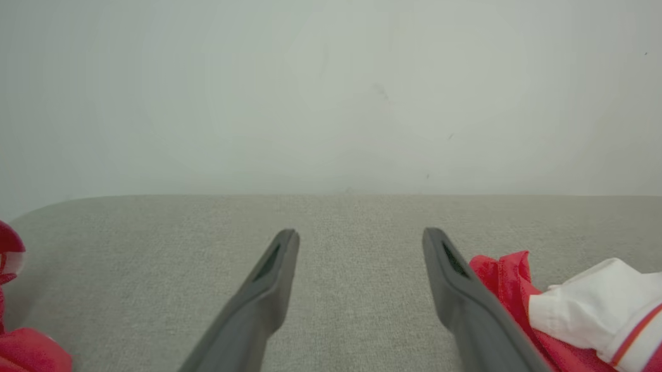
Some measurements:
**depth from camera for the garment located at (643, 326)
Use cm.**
14.1

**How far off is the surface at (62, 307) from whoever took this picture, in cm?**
23.8

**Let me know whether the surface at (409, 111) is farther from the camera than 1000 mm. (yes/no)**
no

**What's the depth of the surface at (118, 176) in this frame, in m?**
0.638

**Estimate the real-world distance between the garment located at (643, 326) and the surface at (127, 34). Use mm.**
681

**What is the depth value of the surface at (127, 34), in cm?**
50.7

